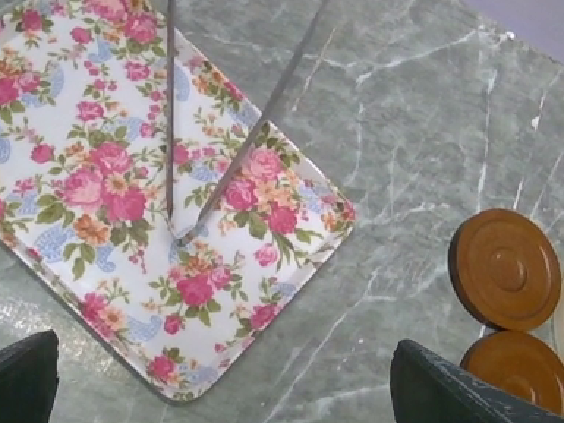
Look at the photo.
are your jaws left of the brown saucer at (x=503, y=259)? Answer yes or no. yes
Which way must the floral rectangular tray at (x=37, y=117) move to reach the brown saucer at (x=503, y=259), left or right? right
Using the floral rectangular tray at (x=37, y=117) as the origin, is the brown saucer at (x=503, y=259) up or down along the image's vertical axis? down
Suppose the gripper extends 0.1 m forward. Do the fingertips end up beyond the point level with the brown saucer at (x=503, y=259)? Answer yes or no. no
